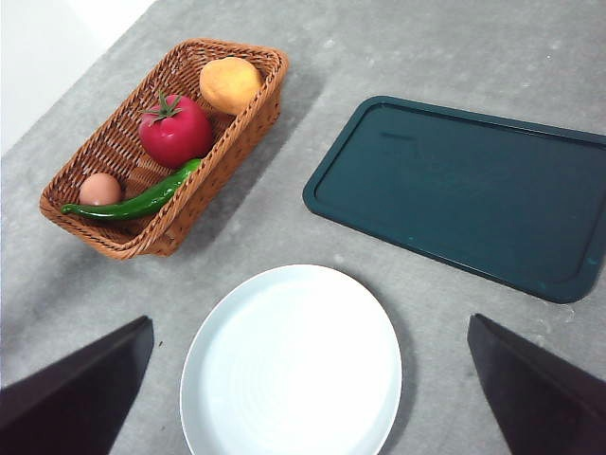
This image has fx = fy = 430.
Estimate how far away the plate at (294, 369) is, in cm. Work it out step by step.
Real size ≈ 18.2 cm
Edges: (187, 359), (401, 360)
Apparent size = √((401 - 187)² + (360 - 359)²) = 214 px
Distance = focal length · real size / apparent size = 430 · 18.2 / 214 = 36.6 cm
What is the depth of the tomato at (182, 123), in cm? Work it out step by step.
Real size ≈ 7.6 cm
Edges: (154, 158), (198, 105)
Apparent size = √((198 - 154)² + (158 - 105)²) = 69 px
Distance = focal length · real size / apparent size = 430 · 7.6 / 69 = 47.4 cm
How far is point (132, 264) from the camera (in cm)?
47.3
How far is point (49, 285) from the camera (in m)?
0.497
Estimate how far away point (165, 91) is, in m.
0.545
